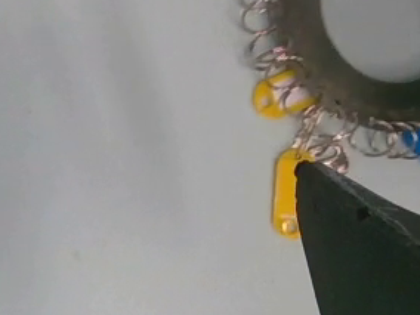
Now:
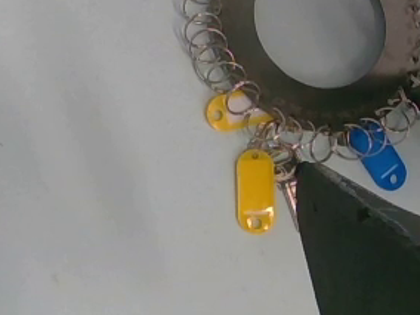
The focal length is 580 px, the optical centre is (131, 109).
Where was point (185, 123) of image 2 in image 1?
[229, 106]
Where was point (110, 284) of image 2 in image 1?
[132, 269]
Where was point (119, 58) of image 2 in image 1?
[164, 28]
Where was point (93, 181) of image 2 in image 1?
[125, 160]
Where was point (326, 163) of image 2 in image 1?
[378, 161]
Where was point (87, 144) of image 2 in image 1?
[122, 120]
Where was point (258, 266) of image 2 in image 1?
[290, 264]
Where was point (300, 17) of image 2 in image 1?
out of view
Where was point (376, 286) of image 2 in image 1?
on the gripper
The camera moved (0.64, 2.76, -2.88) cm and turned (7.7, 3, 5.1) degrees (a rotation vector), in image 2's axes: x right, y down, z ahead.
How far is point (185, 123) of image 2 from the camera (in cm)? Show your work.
Match in image 1: (229, 106)
Lens distortion: small
With the camera's turn undone = (229, 106) rotated by (-7.7, -3, -5.1) degrees = (201, 177)
Disparity in y = 177 - 123 = 54 px
Pixels from centre = 177 - 109 = 68 px
Depth = (focal length * move down - pixels from centre * move ahead) / disparity = (580 * 2.76 - 68 * (-2.88)) / 54 = (1600.8 - (-195.84)) / 54 = 1796.64 / 54 = 33.3 cm
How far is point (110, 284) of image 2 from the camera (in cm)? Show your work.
Match in image 1: (132, 269)
Lens distortion: small
With the camera's turn undone = (132, 269) rotated by (-7.7, -3, -5.1) degrees = (119, 357)
Disparity in y = 357 - 284 = 73 px
Pixels from centre = 357 - 109 = 248 px
Depth = (focal length * move down - pixels from centre * move ahead) / disparity = (580 * 2.76 - 248 * (-2.88)) / 73 = (1600.8 - (-714.24)) / 73 = 2315.04 / 73 = 31.7 cm
